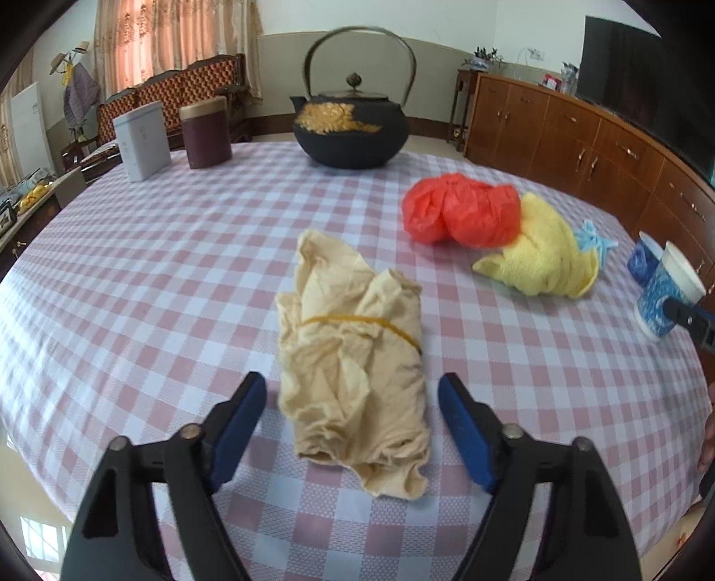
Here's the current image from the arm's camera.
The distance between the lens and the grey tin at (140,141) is 27.6 cm.
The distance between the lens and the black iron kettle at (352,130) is 24.6 cm.
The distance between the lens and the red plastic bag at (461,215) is 15.4 cm.
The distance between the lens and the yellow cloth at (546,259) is 13.8 cm.
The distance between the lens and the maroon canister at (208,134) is 28.7 cm.
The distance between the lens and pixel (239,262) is 18.5 cm.
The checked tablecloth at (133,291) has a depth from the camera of 16.2 cm.
